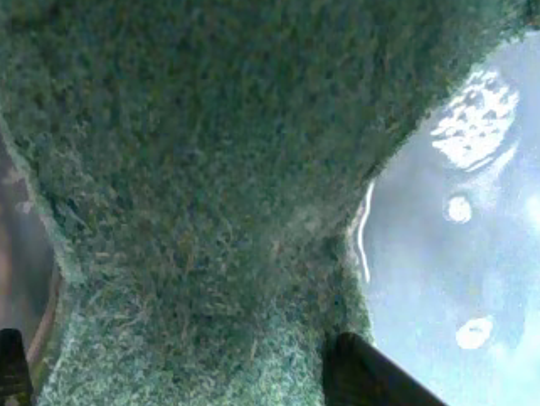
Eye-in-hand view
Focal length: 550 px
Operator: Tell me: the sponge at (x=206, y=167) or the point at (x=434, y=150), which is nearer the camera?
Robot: the sponge at (x=206, y=167)
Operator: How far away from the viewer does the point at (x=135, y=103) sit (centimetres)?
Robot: 7.4 centimetres
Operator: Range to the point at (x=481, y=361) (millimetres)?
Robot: 139 millimetres
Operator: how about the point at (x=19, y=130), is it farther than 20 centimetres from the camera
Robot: nope
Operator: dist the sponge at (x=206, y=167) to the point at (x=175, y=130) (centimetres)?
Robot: 0.7 centimetres
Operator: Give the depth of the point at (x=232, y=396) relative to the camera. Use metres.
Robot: 0.090 metres
